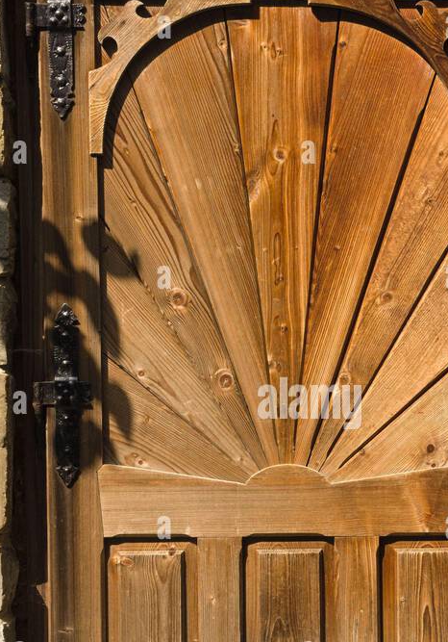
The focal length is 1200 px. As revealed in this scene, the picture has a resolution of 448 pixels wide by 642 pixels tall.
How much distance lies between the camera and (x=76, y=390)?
10.2 ft

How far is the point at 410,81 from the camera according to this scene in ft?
10.4

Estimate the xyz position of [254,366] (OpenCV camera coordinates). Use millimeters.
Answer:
(79, 118, 3127)

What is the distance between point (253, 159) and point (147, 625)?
1233 millimetres

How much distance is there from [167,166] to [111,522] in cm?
93

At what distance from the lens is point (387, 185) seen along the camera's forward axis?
3140mm

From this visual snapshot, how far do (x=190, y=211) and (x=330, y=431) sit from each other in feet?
2.21

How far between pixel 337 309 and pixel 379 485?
471mm

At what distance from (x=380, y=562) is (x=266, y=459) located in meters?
0.40

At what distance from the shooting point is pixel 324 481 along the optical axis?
3070 millimetres

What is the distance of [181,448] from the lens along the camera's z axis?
3.11 meters

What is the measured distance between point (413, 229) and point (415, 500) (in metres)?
0.71

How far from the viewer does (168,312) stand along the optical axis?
3.15 meters

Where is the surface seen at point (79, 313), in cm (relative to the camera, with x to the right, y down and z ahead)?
(-37, -2, 314)

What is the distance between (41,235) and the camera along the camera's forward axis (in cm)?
316

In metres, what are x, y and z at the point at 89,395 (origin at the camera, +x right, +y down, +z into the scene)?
(-0.35, 0.19, 3.12)

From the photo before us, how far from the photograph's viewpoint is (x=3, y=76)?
3.09 meters

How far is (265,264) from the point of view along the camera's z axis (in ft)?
10.3
